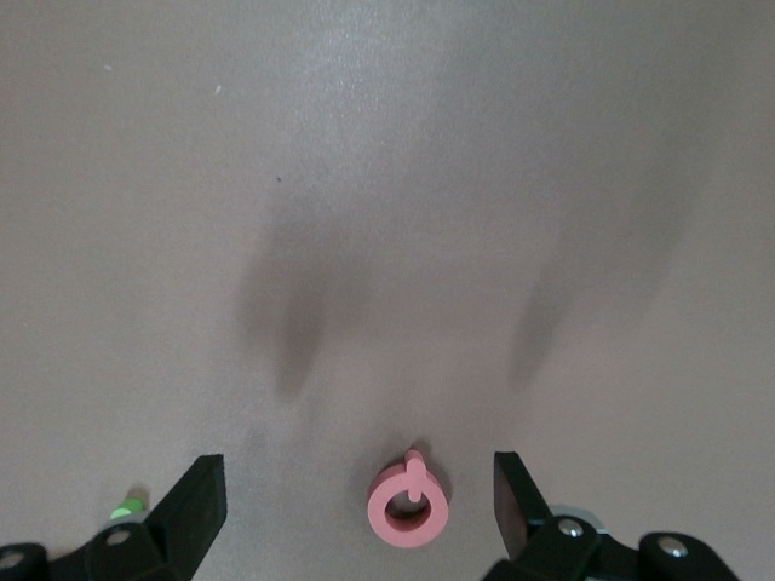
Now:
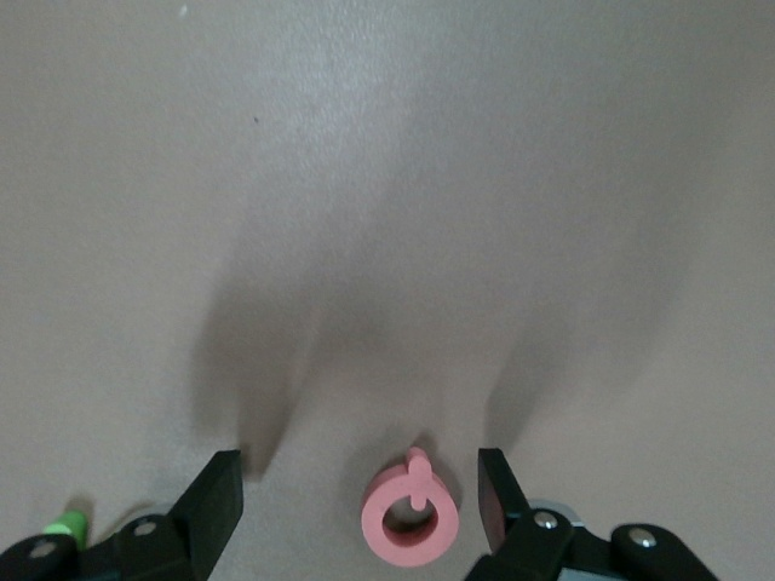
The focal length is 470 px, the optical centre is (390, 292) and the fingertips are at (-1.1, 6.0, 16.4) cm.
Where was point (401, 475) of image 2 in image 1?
[400, 473]
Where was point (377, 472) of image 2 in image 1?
[380, 470]
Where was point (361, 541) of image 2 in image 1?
[367, 526]
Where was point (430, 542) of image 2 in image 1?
[424, 528]
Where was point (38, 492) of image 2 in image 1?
[105, 482]
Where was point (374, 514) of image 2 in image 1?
[378, 504]
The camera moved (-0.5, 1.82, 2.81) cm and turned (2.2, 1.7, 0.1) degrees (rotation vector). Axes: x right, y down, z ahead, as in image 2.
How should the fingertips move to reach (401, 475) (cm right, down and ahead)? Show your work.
Match in image 1: (400, 473)
Lens distortion: small
Without the rotation = (400, 473) rotated by (-2.2, -1.7, -0.1) degrees = (386, 494)
Shift in y = 494 - 475 = 19 px
Pixels from centre = 494 - 292 = 202 px
Depth = (focal length * move down - pixels from centre * move ahead) / shift = (470 * 1.82 - 202 * 2.81) / 19 = (855.4 - 567.62) / 19 = 287.78 / 19 = 15.1 cm
Right of the camera = (x - centre x) * depth / focal length = (401 - 390) * 15.1 / 470 = 0.4 cm
Down from the camera = (y - centre y) * depth / focal length = (475 - 292) * 15.1 / 470 = 5.9 cm
Offset = (right, down, depth) - fingertips = (0.4, 5.9, 15.1) - (-1.1, 6.0, 16.4) = (1.5, -0.1, -1.3) cm
If I closed now, would that point be between the fingertips? yes
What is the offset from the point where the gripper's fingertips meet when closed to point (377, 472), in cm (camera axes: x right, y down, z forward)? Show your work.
Match in image 1: (380, 470)
Lens distortion: small
Without the rotation = (380, 470) rotated by (-2.2, -1.7, -0.1) degrees = (366, 491)
Shift in y = 491 - 472 = 19 px
Pixels from centre = 491 - 292 = 199 px
Depth = (focal length * move down - pixels from centre * move ahead) / shift = (470 * 1.82 - 199 * 2.81) / 19 = (855.4 - 559.19) / 19 = 296.21 / 19 = 15.6 cm
Right of the camera = (x - centre x) * depth / focal length = (377 - 390) * 15.6 / 470 = -0.4 cm
Down from the camera = (y - centre y) * depth / focal length = (472 - 292) * 15.6 / 470 = 6.0 cm
Offset = (right, down, depth) - fingertips = (-0.4, 6.0, 15.6) - (-1.1, 6.0, 16.4) = (0.7, 0.0, -0.8) cm
If I closed now, would that point be between the fingertips? yes
